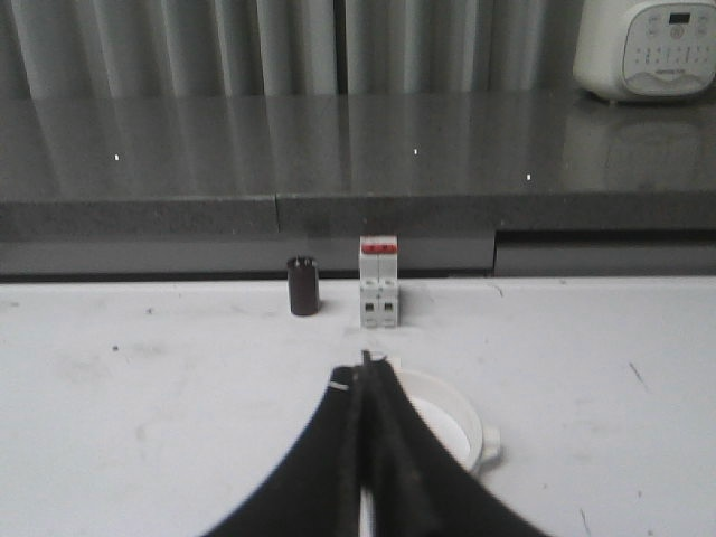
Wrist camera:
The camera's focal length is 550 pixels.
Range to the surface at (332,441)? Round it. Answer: about 8 cm
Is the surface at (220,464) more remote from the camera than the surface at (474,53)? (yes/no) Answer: no
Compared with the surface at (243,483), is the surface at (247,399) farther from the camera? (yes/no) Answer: yes
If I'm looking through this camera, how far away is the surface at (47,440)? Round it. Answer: about 40 cm
